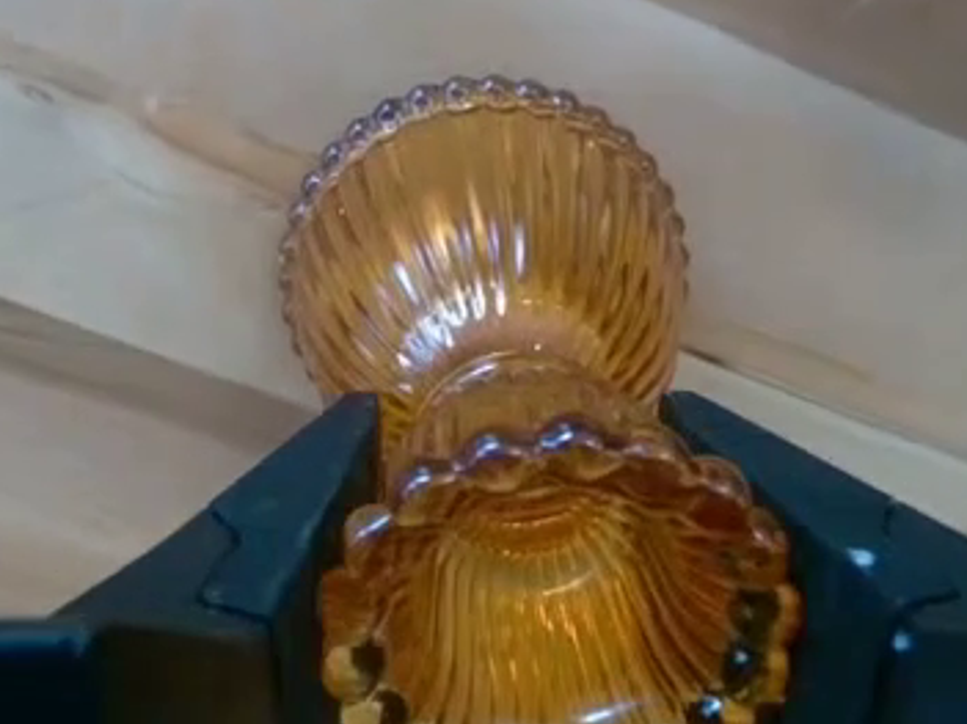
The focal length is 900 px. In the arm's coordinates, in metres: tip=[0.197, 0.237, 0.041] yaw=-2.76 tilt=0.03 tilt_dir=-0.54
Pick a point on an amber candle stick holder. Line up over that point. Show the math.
Amber candle stick holder: pixel (489, 260)
Spot straight below the gripper: (532, 427)
Gap right in the image ≈ -0.006 m
Gap up in the image ≈ 0.015 m
Image right, in the arm's axes = (cos(yaw), sin(yaw)) = (cos(-2.76), sin(-2.76)) = (-0.928, -0.372)
Image up, in the arm's axes = (-sin(yaw), cos(yaw)) = (0.372, -0.928)
Move = gap right × image right + gap up × image up = -0.006 × (-0.928, -0.372) + 0.015 × (0.372, -0.928) = (0.011, -0.012) m
Target = tip + move = (0.197, 0.237) + (0.011, -0.012) = (0.208, 0.225) m
Distance to move = √(0.011² + (-0.012)²) = 0.016 m
Lined up before moving (within 0.02 m)? 0.016 < 0.02, so yes
